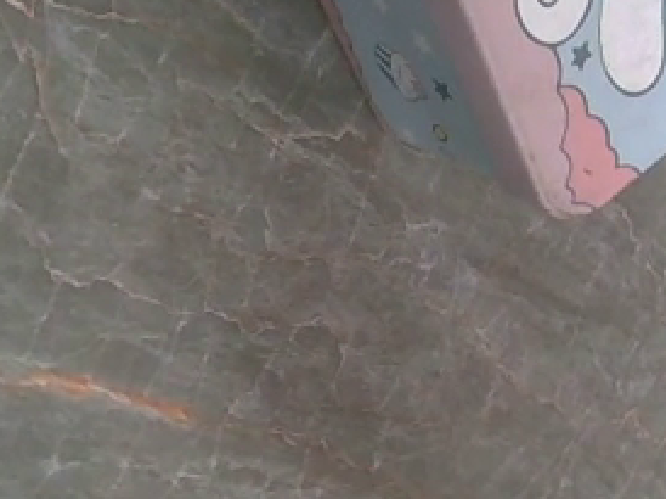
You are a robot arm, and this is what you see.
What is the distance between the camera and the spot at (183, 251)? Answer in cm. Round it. 26
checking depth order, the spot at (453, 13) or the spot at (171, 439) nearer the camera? spot at (453, 13)
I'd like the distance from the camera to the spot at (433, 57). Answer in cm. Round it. 22
